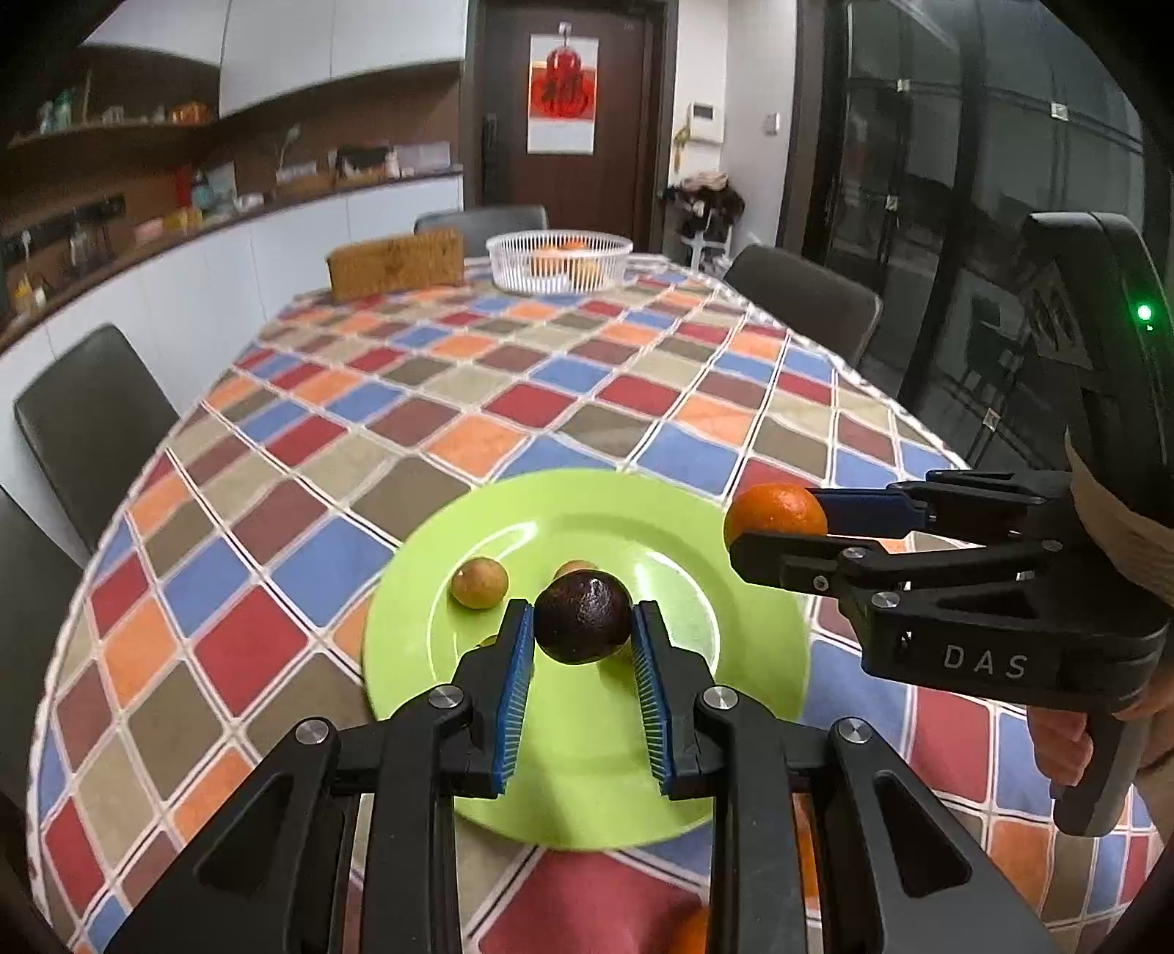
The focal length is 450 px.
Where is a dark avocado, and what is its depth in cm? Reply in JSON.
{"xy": [585, 610], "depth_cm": 11.7}
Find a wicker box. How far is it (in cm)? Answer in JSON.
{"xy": [401, 263], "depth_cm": 68.1}
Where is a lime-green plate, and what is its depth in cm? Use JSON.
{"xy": [585, 789], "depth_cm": 15.2}
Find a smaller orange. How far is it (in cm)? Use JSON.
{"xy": [776, 508], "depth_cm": 14.7}
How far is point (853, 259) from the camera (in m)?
1.338
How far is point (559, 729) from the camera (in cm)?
18.1
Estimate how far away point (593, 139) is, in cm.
172.0
